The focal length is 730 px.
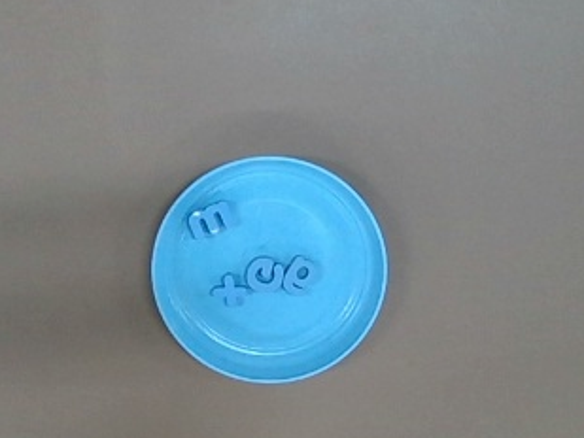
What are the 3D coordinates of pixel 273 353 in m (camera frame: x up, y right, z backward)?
(-0.119, -0.018, -0.646)

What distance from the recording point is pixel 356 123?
0.622 m

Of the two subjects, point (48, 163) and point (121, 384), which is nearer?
point (48, 163)

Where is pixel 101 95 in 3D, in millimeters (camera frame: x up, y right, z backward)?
(105, -162, -605)

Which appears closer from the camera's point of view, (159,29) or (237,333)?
(159,29)

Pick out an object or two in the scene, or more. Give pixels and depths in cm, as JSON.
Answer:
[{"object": "blue plate", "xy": [348, 321], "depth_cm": 64.0}]

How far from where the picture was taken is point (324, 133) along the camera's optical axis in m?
0.622

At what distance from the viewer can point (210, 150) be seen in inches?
24.40

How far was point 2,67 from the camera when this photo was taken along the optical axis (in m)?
0.596

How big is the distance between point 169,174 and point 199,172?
0.026 m

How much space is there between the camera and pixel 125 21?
1.952ft

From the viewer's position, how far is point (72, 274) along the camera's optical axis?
633 millimetres

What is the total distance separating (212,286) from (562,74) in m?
0.342

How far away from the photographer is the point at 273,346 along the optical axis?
649 mm

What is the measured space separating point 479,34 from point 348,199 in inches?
6.77

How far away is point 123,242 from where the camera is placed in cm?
63.0

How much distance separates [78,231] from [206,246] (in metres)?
0.114
